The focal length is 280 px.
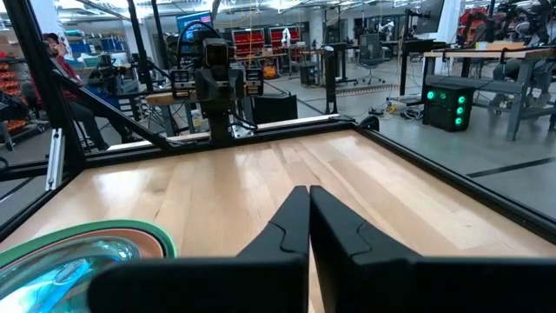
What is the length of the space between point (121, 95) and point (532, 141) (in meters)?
4.163

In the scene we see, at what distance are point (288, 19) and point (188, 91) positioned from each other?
4860mm

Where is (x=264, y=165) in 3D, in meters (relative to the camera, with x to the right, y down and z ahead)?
(-0.030, 0.017, 0.618)

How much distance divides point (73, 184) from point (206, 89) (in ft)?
1.191

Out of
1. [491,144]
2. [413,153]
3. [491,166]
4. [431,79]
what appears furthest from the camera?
[431,79]

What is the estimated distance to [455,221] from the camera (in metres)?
0.383

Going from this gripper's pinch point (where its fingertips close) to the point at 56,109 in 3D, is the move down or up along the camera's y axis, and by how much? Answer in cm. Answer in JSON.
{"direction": "up", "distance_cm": 13.3}

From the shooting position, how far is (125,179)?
0.611 metres

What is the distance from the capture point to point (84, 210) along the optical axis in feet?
1.619

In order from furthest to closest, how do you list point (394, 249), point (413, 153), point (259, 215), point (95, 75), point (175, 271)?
1. point (95, 75)
2. point (413, 153)
3. point (259, 215)
4. point (394, 249)
5. point (175, 271)

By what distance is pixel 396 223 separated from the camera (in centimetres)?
38.9

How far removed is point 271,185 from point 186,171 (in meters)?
0.214

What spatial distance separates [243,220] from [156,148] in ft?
1.432

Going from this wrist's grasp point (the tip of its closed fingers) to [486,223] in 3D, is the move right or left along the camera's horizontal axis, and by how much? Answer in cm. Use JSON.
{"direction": "right", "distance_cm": 26.6}

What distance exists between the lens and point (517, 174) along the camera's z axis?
2.488 metres

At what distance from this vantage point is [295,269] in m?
0.035

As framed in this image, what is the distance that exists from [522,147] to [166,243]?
3840mm

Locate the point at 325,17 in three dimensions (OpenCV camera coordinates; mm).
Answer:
(793, -2356, 4737)

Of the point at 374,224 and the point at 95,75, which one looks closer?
the point at 374,224

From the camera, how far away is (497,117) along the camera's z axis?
399.1 centimetres

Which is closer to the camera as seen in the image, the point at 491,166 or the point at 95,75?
the point at 95,75

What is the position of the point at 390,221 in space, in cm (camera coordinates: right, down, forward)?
(15.7, 8.9, 39.4)

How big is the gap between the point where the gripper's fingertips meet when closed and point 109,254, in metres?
0.317

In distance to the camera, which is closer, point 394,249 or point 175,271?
point 175,271

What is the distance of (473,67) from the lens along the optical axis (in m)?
3.986

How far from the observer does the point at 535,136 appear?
3219 millimetres

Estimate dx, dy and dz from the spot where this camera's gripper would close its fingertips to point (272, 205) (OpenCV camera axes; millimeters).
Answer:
(-20, 59, 351)
